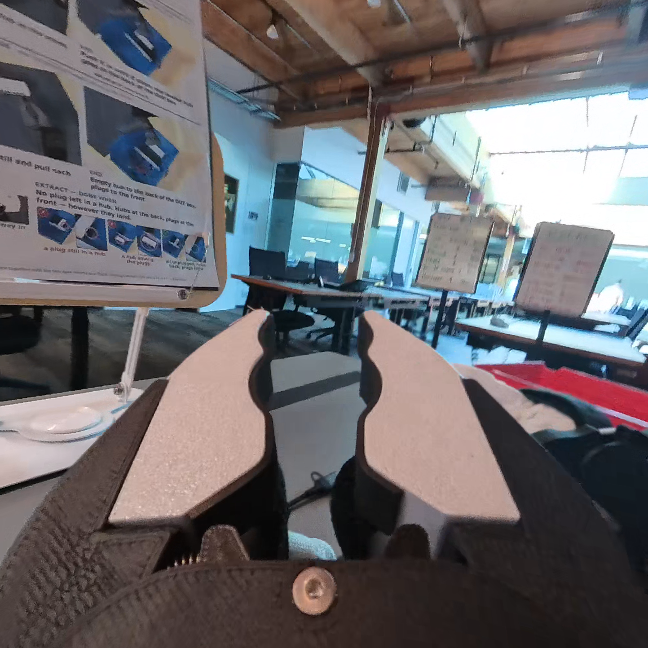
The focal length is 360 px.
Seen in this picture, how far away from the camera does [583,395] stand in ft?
1.999

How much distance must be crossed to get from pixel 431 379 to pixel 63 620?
3.25 inches

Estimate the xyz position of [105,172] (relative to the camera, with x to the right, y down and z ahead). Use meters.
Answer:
(-0.219, -0.148, 0.366)

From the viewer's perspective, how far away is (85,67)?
35.9 cm

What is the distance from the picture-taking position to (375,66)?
4.472 metres

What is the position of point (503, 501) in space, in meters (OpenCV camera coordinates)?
(0.032, 0.032, 0.063)

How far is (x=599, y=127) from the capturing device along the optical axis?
471.3cm

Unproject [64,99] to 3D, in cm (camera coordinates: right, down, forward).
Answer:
(-24.1, -20.5, 34.4)

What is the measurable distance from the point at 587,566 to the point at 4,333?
6.354ft

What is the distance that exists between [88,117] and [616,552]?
0.470 m

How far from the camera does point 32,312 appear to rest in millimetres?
1691

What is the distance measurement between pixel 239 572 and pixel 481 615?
3.3 cm

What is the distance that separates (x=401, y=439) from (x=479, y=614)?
33 millimetres

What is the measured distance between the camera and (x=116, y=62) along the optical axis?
1.255 ft

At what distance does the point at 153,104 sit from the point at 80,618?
1.594 ft

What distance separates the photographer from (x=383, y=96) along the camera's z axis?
467.8cm

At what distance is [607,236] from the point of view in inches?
51.99

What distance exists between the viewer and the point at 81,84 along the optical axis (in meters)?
0.356
